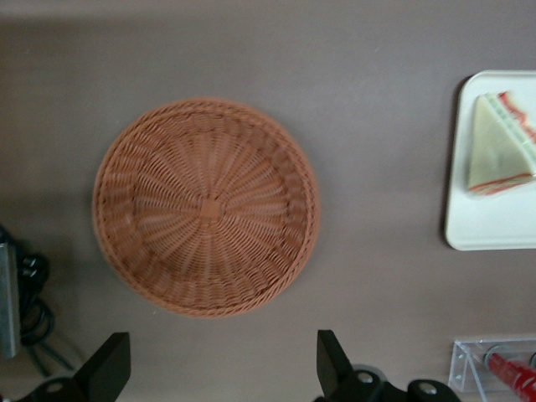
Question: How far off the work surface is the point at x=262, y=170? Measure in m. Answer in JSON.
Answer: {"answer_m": 0.016}

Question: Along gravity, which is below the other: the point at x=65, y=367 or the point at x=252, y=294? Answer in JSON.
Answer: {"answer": "point at x=65, y=367"}

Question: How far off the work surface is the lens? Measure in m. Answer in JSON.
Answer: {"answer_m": 0.473}

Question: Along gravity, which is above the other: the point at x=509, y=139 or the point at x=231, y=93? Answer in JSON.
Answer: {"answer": "point at x=509, y=139"}

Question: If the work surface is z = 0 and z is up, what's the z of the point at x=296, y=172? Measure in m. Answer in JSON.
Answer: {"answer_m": 0.047}

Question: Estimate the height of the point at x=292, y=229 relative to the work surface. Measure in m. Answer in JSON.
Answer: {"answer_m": 0.027}

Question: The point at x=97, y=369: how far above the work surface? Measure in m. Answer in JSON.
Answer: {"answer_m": 0.371}

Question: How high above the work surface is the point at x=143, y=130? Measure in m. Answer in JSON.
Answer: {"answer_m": 0.051}

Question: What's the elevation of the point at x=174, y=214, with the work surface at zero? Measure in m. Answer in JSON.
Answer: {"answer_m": 0.016}

